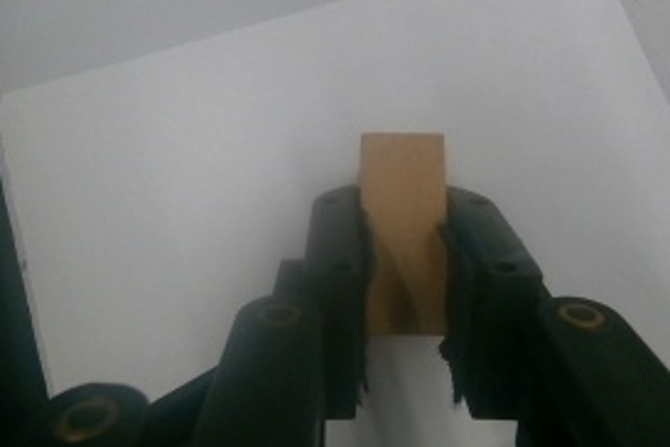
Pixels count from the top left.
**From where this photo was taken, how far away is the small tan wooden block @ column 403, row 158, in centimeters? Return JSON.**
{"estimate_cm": 9.3}

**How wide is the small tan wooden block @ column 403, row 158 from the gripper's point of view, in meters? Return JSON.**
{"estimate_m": 0.011}

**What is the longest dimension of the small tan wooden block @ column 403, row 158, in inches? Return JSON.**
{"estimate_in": 1.3}

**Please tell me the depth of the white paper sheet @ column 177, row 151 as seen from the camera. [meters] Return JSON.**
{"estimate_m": 0.118}

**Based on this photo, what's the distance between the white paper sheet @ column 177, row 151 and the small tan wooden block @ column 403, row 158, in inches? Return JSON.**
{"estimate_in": 2.1}

